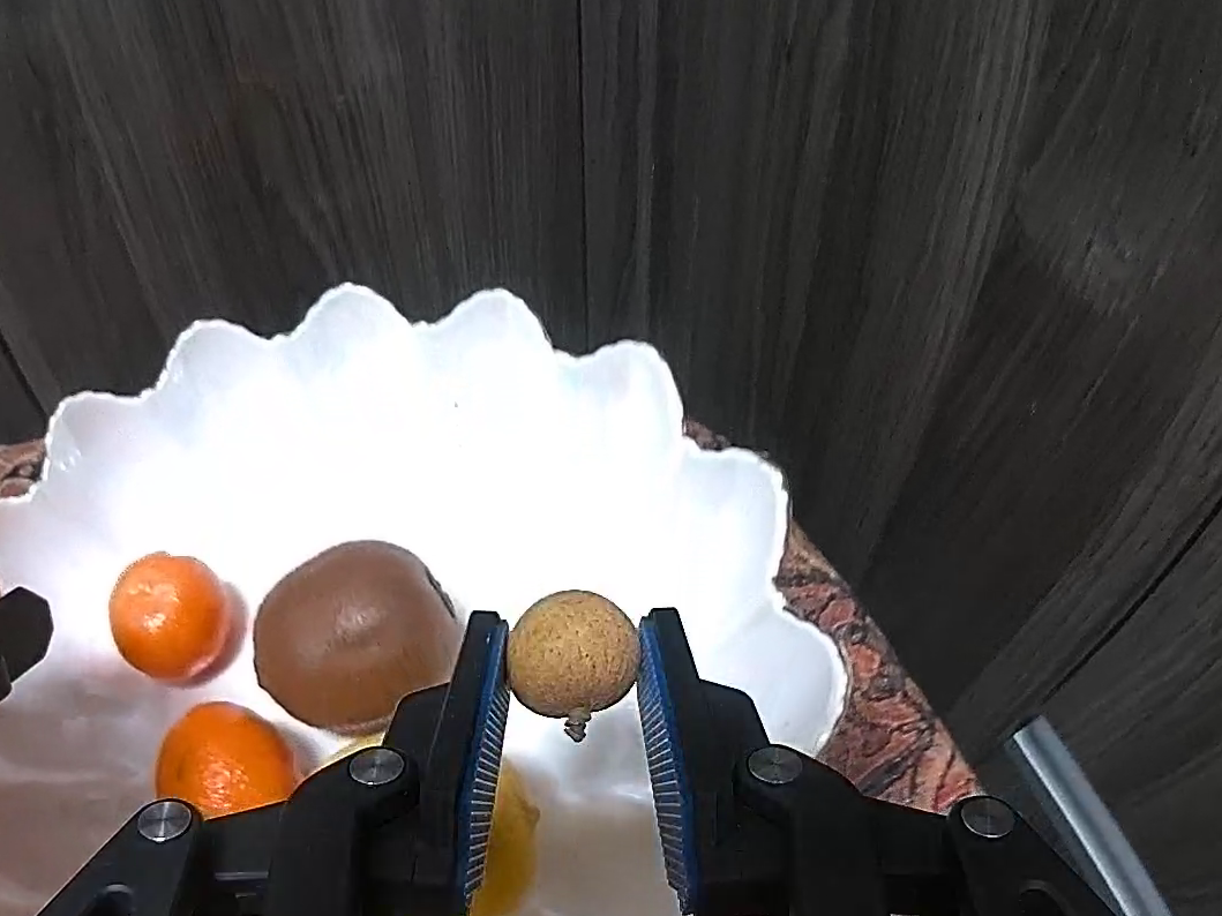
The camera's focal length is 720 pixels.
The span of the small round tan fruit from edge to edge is 0.9 in.
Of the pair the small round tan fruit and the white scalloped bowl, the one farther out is the white scalloped bowl.
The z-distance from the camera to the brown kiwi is 7.1 in.
